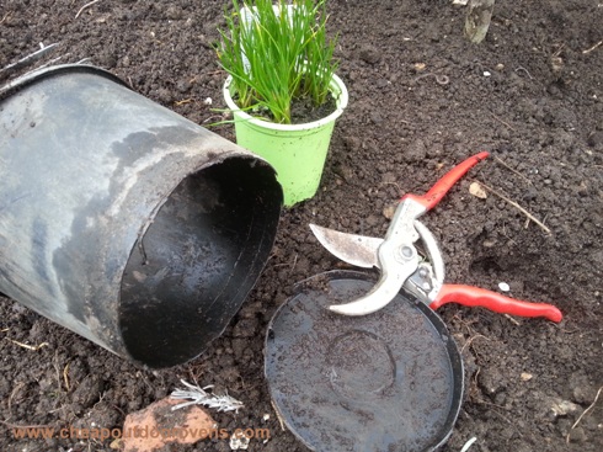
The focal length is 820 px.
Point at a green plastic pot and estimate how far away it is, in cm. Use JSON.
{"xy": [289, 144], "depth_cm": 72.3}
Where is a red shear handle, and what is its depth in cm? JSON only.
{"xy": [494, 302], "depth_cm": 70.2}
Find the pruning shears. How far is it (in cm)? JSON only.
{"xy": [416, 265], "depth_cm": 69.5}
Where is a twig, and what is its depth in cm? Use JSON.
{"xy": [517, 207], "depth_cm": 77.5}
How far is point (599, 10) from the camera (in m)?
0.959
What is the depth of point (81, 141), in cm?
58.6
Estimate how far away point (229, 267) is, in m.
0.716
